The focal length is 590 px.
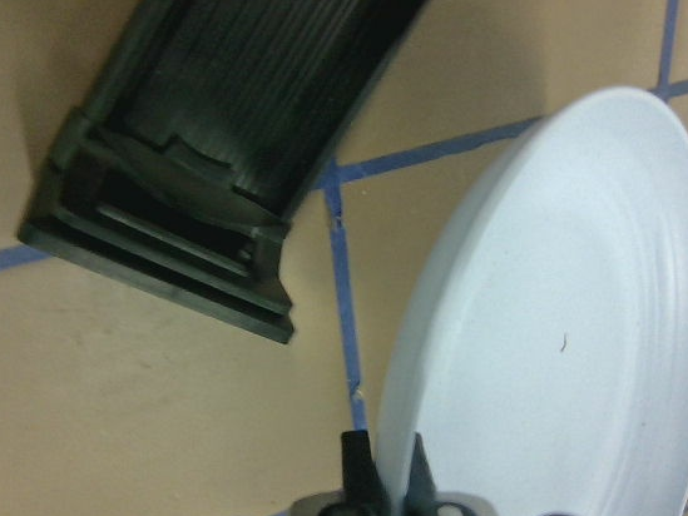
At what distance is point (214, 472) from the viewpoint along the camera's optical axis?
39.8 centimetres

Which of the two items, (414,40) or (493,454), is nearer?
(493,454)

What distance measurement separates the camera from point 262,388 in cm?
38.4

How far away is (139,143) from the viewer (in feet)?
0.911

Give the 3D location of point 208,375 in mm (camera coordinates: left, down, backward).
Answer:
(84, 73, -363)

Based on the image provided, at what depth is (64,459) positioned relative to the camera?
35.0 centimetres

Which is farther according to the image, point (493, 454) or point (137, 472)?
point (137, 472)

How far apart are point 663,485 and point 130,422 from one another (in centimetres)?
28.7

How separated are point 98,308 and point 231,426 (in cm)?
12.4

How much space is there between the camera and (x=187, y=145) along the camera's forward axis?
0.287 m

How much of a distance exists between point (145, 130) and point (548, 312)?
0.197 m

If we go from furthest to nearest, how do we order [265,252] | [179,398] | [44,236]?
1. [179,398]
2. [265,252]
3. [44,236]

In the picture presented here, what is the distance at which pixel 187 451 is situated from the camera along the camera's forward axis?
382 millimetres

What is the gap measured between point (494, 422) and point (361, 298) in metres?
0.184

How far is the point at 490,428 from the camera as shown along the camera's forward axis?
20.7 cm

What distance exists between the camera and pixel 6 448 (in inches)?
13.11

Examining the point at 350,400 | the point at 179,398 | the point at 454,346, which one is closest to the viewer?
the point at 454,346

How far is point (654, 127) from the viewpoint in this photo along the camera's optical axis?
0.662 ft

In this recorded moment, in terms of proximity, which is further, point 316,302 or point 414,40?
point 316,302

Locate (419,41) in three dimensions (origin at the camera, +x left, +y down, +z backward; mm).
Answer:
(-41, -119, -322)

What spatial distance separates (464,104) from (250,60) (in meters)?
0.136

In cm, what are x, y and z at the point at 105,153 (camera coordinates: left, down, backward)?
(10.7, -4.7, -26.2)

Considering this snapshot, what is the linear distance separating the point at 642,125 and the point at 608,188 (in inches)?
0.95
